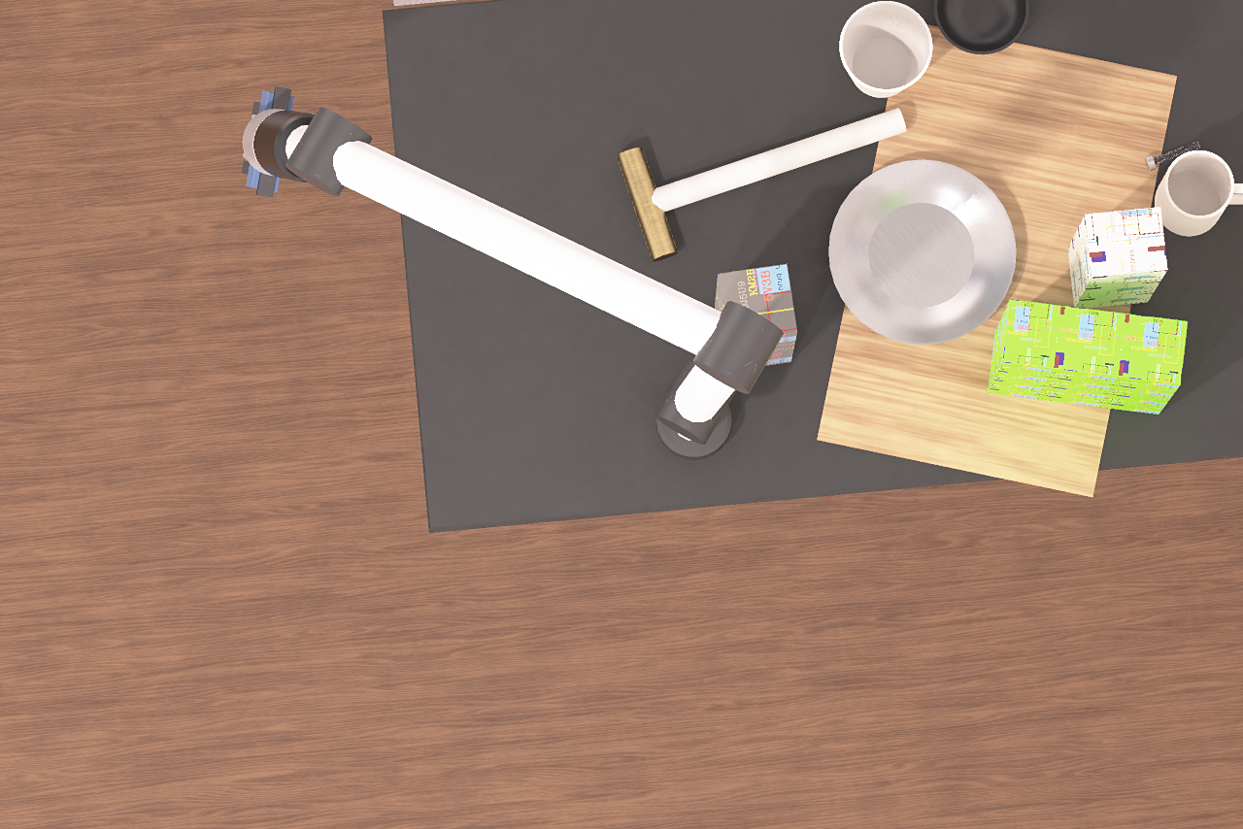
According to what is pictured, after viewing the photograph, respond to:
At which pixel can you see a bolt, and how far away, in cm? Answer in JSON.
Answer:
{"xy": [1169, 155], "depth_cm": 525.1}

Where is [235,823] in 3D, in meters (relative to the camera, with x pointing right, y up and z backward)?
(-0.440, -0.466, -6.093)

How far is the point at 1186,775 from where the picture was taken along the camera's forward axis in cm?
609.8

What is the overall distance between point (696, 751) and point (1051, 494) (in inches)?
19.83

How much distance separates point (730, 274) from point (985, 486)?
1163 millimetres

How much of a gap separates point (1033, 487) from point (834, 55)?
3.297 feet

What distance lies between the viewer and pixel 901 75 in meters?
5.269

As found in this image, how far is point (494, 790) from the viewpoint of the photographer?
609.7cm

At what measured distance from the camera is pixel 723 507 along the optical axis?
614.0 centimetres

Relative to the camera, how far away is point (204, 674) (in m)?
6.116

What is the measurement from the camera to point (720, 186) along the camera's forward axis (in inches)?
206.13

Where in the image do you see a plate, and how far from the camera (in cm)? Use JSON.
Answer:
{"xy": [922, 251], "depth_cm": 524.6}

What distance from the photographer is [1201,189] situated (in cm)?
525.5

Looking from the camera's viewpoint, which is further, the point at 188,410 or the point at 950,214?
the point at 188,410

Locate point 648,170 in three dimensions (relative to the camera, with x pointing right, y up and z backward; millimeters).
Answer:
(26, 239, -5241)

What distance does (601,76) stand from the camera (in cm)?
527.6

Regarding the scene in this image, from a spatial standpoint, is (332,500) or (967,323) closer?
(967,323)

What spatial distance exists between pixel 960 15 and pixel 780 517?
1.014 metres
